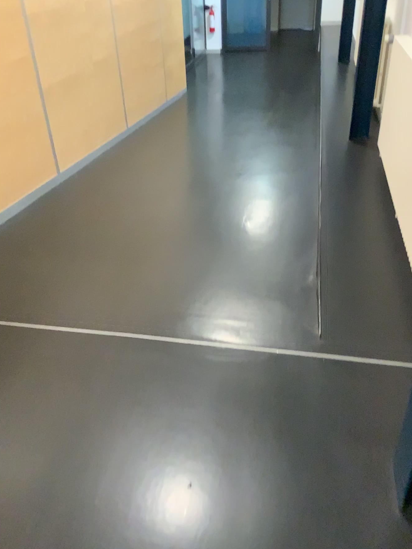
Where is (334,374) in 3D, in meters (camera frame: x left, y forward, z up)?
(-0.49, 1.88, -0.38)

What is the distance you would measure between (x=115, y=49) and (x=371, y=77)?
2567 mm

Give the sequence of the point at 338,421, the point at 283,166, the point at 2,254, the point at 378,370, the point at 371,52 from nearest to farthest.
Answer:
the point at 338,421 → the point at 378,370 → the point at 2,254 → the point at 371,52 → the point at 283,166

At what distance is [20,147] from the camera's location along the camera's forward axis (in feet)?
11.0

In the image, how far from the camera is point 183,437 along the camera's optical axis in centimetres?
167

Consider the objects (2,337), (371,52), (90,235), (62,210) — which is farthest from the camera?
(371,52)

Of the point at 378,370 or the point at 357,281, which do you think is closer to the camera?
the point at 378,370

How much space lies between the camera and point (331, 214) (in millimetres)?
3042

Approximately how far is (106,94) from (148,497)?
4195 mm

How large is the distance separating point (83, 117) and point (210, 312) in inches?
110

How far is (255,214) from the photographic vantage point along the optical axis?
323 centimetres

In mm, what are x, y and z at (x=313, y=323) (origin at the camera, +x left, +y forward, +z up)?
(-466, 2149, -214)

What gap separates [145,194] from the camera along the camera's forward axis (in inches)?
144

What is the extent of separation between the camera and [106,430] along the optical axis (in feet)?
5.61

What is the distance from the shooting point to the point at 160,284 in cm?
249

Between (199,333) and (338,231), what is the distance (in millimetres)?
1179

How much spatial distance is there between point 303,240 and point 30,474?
6.26 ft

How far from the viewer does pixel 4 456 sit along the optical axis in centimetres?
164

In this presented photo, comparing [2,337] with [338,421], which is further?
[2,337]

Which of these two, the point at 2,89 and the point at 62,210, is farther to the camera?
the point at 62,210

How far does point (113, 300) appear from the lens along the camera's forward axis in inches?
93.4

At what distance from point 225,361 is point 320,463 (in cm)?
55

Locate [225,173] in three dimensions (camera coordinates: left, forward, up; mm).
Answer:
(-156, 4020, 833)
